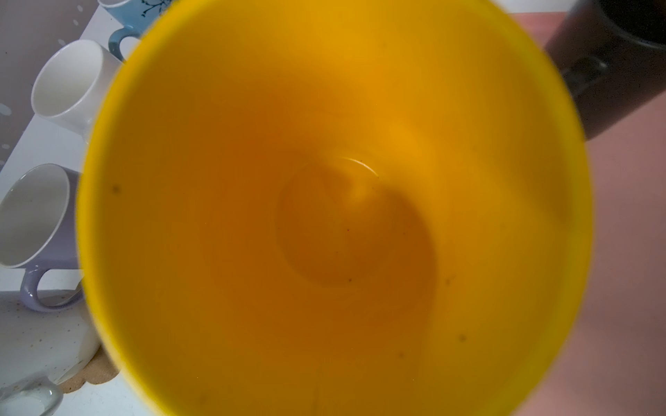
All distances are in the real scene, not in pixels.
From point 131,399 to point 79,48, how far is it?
0.334 m

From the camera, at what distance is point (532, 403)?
0.172 m

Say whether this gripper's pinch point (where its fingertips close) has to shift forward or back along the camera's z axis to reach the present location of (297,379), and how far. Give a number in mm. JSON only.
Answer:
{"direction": "back", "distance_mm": 43}

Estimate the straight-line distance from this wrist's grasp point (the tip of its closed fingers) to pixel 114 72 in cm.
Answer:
28.8

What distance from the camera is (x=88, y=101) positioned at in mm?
204

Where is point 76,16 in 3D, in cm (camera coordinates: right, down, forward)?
(-53.2, -36.5, 48.5)

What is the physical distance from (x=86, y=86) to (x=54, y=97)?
3.0 centimetres

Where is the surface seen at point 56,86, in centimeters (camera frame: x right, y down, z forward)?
(-27.8, -11.1, 23.5)

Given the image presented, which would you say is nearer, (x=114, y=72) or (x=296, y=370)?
(x=296, y=370)

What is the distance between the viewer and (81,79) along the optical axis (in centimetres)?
24.6

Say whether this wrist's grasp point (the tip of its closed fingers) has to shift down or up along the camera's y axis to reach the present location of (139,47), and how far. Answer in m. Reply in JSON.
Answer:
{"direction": "up", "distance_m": 0.076}

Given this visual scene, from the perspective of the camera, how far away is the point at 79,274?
0.296m

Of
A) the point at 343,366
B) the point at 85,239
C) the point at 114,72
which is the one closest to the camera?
the point at 85,239

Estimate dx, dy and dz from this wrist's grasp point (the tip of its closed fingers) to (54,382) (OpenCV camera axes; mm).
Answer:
(-261, 107, 126)

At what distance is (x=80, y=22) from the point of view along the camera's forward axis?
1.615ft

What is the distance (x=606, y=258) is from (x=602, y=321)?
0.151ft

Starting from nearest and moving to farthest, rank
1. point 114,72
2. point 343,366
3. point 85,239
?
point 85,239, point 343,366, point 114,72

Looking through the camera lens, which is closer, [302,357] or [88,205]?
[88,205]

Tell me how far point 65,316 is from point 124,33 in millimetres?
280

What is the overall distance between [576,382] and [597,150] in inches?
6.98

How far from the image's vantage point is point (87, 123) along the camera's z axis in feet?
0.695

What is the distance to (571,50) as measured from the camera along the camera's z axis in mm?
157

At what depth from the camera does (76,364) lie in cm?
23.2

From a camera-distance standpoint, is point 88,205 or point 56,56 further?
point 56,56

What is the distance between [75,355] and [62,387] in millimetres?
70

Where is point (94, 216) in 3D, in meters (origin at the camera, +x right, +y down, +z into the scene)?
(-0.038, 0.002, 0.037)

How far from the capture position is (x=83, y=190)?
0.123 feet
